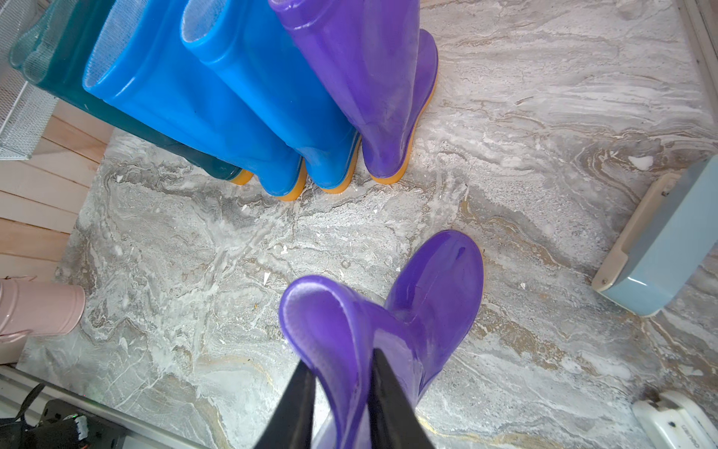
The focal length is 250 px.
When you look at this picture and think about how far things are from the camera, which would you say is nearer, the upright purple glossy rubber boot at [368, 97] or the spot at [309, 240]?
the upright purple glossy rubber boot at [368, 97]
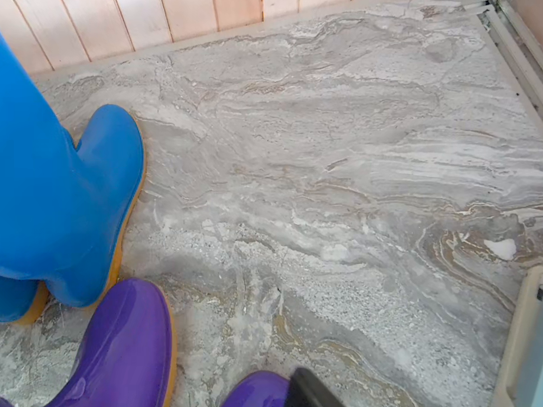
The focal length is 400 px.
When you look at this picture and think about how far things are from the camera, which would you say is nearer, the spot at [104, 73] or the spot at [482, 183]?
the spot at [482, 183]
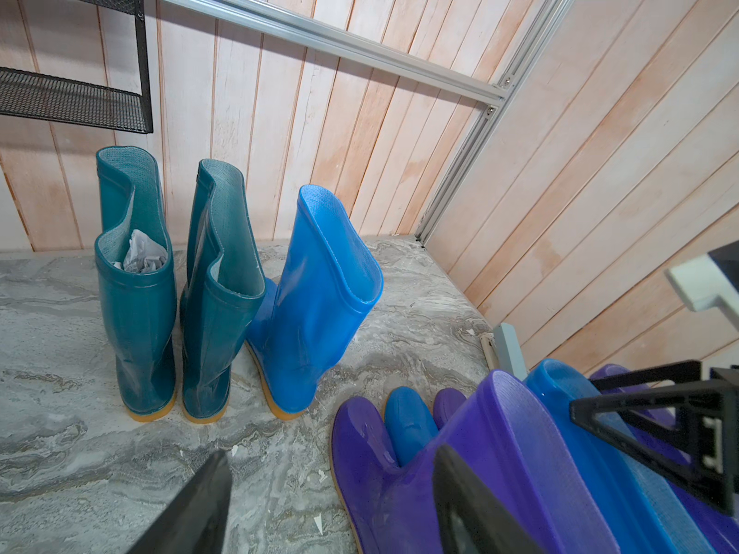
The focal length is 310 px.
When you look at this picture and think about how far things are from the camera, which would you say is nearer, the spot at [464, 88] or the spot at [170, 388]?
the spot at [170, 388]
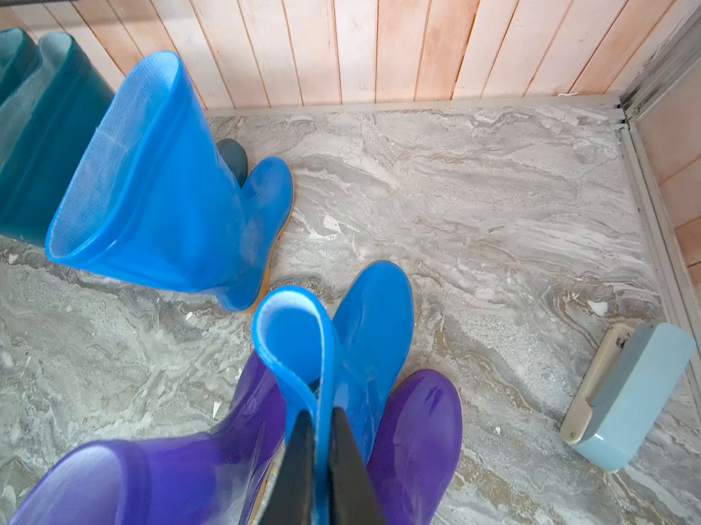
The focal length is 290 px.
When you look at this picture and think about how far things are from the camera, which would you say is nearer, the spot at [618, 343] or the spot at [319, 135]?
the spot at [618, 343]
